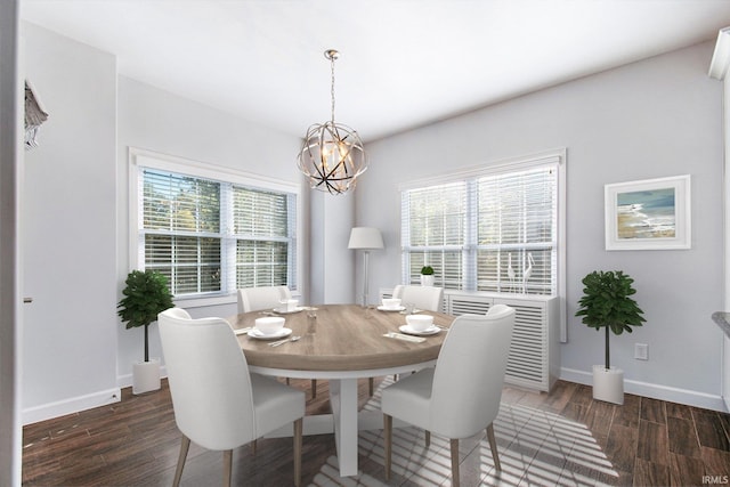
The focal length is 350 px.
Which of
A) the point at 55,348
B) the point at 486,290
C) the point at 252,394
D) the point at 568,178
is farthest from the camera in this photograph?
the point at 486,290

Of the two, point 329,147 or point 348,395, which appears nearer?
point 348,395

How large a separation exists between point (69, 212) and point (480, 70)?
3571 millimetres

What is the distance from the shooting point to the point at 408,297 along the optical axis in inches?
124

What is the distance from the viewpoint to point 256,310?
2834mm

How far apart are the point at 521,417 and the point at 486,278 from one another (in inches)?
63.9

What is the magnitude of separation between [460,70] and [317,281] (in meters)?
3.01

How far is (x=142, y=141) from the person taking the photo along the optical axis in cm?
328

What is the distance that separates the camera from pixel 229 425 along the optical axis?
149 cm

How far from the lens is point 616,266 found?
3025 mm

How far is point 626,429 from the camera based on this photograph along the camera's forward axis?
234cm

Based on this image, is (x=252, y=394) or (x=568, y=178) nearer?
(x=252, y=394)

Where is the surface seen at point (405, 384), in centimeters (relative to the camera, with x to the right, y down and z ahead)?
(22, 77, 189)

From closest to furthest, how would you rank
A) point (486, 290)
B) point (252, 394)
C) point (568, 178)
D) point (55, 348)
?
point (252, 394) < point (55, 348) < point (568, 178) < point (486, 290)

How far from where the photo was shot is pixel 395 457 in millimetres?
2016

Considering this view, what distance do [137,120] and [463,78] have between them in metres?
3.06

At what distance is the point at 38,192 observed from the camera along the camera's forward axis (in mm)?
2549

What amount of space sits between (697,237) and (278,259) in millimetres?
4154

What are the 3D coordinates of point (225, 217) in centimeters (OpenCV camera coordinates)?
(-160, -30, 398)

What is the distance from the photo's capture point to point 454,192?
4.16m

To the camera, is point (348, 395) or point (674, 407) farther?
point (674, 407)

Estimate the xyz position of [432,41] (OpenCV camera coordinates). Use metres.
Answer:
(0.52, -1.54, 2.66)

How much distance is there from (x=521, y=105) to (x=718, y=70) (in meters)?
1.42
